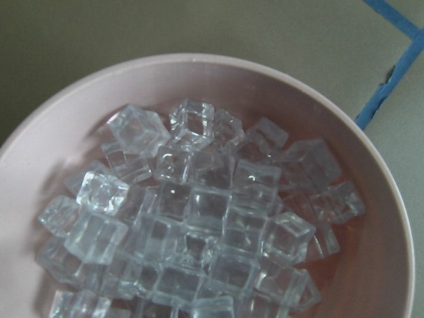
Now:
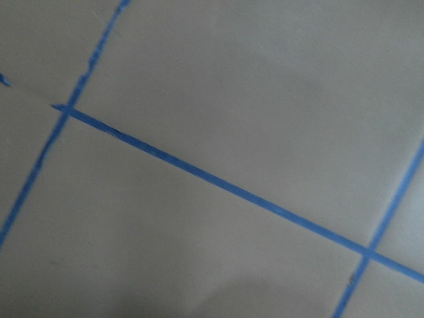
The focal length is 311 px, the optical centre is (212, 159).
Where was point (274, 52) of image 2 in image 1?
out of view
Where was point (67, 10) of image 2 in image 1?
out of view
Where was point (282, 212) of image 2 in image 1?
out of view
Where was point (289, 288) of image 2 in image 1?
[285, 62]
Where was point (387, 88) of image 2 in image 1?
out of view
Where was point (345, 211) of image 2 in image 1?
out of view
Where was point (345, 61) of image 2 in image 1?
out of view
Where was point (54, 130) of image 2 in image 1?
out of view
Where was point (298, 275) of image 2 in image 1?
[303, 44]
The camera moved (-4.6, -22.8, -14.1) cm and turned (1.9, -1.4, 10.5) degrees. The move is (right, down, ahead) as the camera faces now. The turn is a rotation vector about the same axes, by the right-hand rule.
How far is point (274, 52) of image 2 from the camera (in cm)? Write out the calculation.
In image 1: out of view, so can't triangulate
Depth by eye ~ 37.0 cm
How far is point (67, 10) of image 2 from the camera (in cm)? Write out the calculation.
In image 1: out of view, so can't triangulate
Depth by eye ~ 36.6 cm
